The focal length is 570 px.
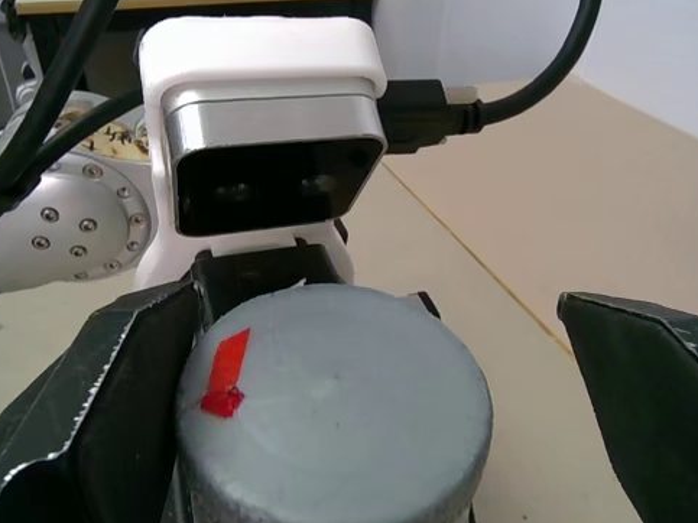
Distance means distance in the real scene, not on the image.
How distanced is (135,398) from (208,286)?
77 mm

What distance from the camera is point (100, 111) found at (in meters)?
0.130

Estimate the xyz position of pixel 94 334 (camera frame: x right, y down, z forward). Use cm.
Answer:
(-3.1, 0.9, 7.0)

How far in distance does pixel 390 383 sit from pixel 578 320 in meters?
0.034

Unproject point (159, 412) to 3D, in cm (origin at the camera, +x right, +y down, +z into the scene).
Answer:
(-2.5, 2.0, 7.6)

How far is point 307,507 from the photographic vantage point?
7.3 centimetres

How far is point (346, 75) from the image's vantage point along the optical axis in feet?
0.380

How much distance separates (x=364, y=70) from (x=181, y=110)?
38 mm

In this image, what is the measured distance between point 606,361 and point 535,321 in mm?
340

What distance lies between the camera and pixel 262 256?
0.159 meters

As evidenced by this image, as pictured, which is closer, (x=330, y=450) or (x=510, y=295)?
(x=330, y=450)

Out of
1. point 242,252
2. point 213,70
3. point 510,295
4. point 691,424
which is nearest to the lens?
point 691,424

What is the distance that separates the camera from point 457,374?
3.68 inches

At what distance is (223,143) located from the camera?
10.7cm

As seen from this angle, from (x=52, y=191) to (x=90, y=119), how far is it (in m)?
0.075

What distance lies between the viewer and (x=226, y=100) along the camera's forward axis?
0.356 feet

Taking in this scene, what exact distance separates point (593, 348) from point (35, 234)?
18.4 centimetres

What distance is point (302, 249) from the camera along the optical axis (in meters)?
0.164

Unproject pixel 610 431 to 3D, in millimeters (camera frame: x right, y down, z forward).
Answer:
(39, 26, 87)

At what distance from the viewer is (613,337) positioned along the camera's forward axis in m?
0.086

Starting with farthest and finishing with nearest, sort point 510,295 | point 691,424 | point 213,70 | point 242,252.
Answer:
1. point 510,295
2. point 242,252
3. point 213,70
4. point 691,424

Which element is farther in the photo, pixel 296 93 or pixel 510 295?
pixel 510 295

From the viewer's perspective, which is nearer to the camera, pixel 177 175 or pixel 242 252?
pixel 177 175
